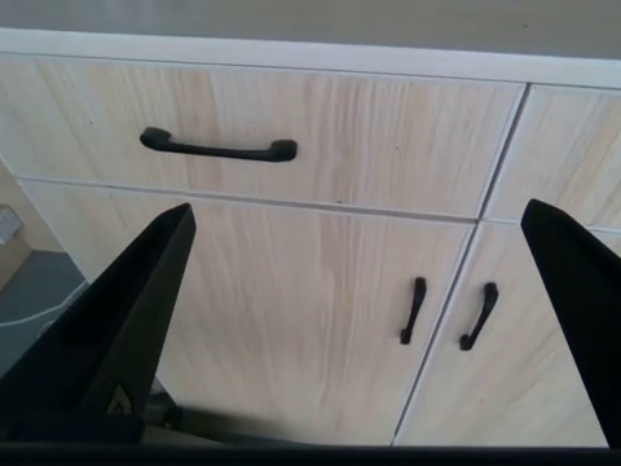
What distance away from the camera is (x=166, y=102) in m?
0.35

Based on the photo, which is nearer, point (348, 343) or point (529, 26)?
point (529, 26)

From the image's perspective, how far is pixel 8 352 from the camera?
1191 mm

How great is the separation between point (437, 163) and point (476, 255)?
0.498 feet

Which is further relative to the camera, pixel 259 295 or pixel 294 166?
pixel 259 295

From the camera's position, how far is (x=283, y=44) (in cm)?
29.6

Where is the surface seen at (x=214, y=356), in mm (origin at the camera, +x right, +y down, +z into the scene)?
(-168, 217, 755)

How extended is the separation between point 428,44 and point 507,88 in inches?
2.63

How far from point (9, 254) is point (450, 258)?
1.38 metres

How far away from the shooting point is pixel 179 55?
1.023 ft

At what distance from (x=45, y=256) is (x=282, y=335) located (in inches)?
41.36

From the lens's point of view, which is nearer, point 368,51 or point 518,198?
point 368,51

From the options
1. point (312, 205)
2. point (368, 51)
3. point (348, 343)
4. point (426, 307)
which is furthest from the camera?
point (348, 343)

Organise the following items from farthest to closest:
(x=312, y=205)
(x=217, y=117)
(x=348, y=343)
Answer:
1. (x=348, y=343)
2. (x=312, y=205)
3. (x=217, y=117)

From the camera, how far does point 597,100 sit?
30.3 cm

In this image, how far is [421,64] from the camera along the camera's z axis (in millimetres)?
294

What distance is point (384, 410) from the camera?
0.82m

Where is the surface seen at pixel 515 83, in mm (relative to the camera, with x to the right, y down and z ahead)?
(148, -108, 298)

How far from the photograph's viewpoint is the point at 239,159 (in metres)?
0.38

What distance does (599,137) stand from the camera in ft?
1.08

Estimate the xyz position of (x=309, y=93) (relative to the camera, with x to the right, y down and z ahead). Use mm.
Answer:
(0, -105, 321)

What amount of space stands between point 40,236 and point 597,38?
151.5 cm

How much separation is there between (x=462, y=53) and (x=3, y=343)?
139.4 centimetres
